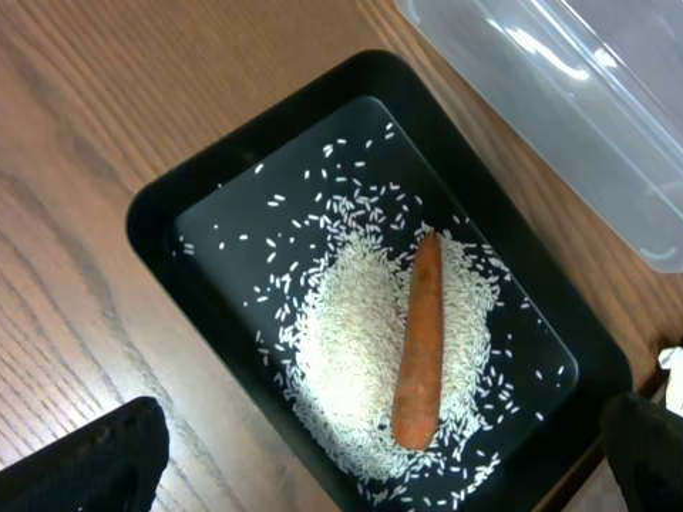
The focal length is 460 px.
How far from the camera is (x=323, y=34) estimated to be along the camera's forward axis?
31.3 cm

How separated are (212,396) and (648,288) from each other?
0.314m

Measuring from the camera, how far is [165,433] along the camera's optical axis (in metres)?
0.103

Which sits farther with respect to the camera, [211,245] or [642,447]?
[211,245]

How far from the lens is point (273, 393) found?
10.85 inches

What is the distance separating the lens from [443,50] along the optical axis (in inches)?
12.53

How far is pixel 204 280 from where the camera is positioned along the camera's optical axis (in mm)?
279

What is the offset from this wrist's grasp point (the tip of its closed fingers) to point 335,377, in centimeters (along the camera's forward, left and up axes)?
(18.6, 1.1, -4.0)

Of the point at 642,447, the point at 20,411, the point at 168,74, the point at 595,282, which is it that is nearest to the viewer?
the point at 642,447

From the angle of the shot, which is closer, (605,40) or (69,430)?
(69,430)

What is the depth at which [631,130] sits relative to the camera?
236mm

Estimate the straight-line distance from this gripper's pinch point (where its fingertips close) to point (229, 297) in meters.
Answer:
0.199

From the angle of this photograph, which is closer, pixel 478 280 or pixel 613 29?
pixel 478 280

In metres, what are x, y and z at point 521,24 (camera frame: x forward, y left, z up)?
(0.243, -0.098, 0.126)

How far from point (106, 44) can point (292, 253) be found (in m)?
0.169

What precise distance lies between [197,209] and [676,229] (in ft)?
0.981

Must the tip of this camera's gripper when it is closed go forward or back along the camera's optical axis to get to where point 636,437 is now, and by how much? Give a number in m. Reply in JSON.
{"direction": "back", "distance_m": 0.020}

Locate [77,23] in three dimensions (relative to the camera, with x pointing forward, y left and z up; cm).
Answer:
(29.1, 15.8, 14.0)

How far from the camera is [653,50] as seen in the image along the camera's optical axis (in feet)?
1.099

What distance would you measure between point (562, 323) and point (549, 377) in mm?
38

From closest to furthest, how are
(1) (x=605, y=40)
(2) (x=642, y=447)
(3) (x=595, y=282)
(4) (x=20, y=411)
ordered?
(2) (x=642, y=447), (4) (x=20, y=411), (3) (x=595, y=282), (1) (x=605, y=40)

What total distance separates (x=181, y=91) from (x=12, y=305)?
0.154 metres

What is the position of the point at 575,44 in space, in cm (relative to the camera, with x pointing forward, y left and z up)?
(22.3, -11.9, 10.7)

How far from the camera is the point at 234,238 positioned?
284 millimetres

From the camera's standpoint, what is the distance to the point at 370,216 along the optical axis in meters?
0.297

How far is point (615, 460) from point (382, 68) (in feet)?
0.828

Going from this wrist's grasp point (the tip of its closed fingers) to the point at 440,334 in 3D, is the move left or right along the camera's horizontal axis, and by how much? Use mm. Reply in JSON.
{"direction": "right", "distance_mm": 52}
